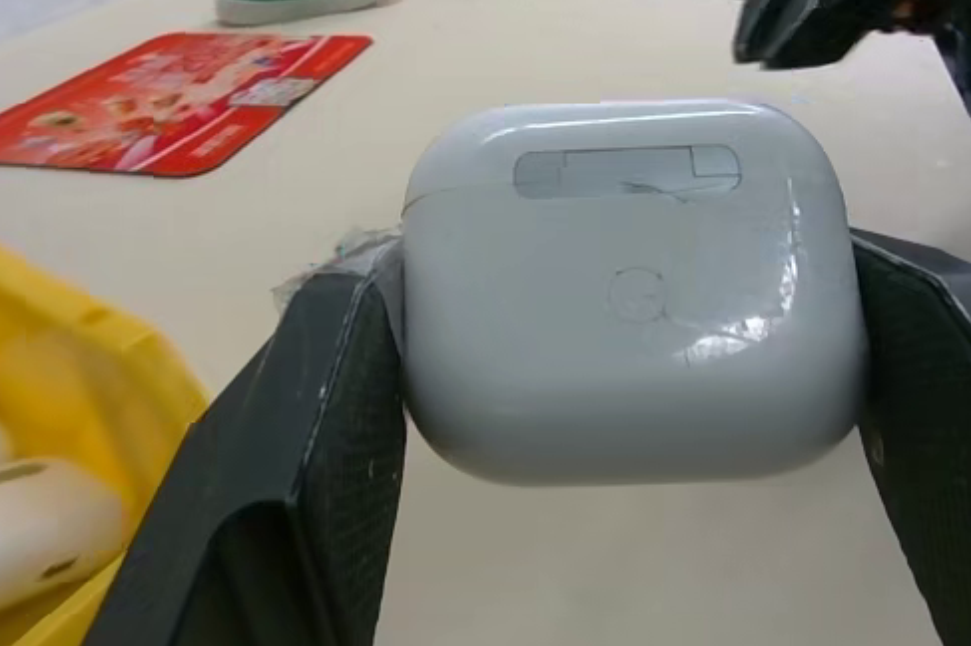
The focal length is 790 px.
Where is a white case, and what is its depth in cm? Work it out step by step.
Position in the image: (631, 288)
Opposite edges: (407, 299), (856, 286)
Size in the image = √((856 - 407)² + (299 - 286)²) = 449 px
True size ≈ 5.0 cm
Distance from the camera = focal length × true size / size in the image = 790 × 5.0 / 449 = 8.8 cm
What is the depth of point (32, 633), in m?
0.157
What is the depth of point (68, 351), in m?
0.193
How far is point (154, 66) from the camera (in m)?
0.642
